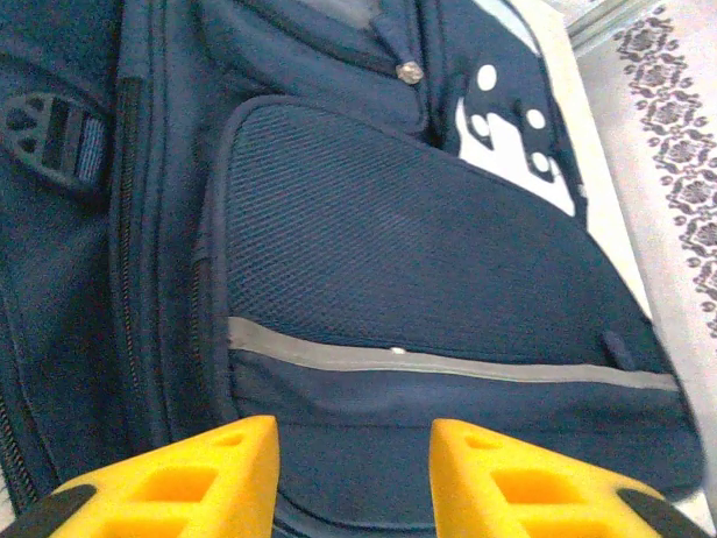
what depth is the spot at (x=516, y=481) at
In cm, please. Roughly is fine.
Approximately 7 centimetres.
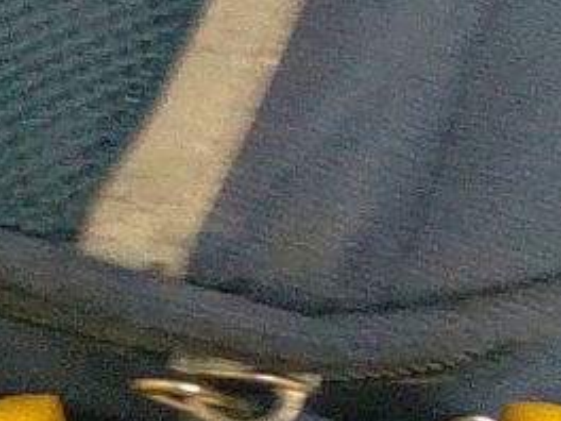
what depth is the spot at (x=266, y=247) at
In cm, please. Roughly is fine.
Approximately 8 centimetres.
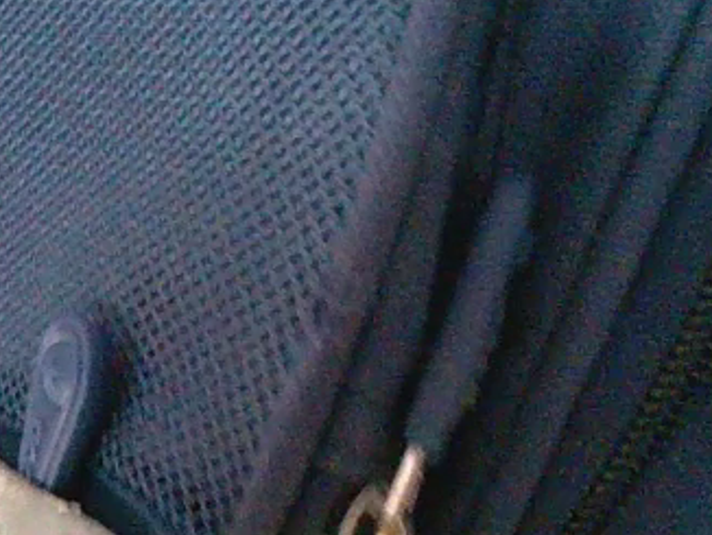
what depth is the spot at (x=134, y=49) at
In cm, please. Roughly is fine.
Approximately 11 centimetres.
